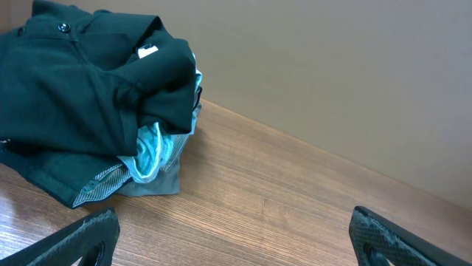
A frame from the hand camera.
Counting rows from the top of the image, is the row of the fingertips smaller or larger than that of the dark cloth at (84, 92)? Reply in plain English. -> The row number is larger for the fingertips.
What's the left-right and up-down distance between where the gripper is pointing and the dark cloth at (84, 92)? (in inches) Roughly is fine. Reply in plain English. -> 6 in left and 0 in up in the gripper's own frame.
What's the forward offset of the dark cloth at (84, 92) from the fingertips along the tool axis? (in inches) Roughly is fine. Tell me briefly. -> Looks like 6 in.
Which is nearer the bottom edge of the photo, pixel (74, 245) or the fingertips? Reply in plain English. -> Pixel (74, 245) is closer to the bottom edge than the fingertips.
